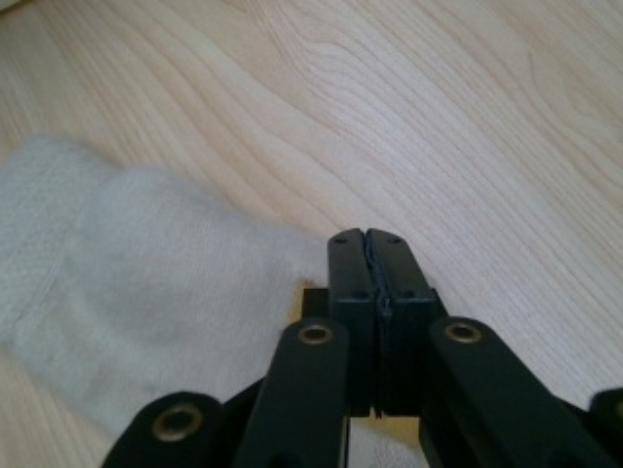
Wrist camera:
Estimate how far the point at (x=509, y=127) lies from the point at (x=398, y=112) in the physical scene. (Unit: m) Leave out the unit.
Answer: 0.05
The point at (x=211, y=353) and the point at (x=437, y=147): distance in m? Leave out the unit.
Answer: 0.12
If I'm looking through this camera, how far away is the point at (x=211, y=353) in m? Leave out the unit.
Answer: 0.16
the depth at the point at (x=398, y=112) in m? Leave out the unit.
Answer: 0.19
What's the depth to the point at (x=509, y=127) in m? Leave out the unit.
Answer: 0.18
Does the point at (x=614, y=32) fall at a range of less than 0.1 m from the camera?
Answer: No
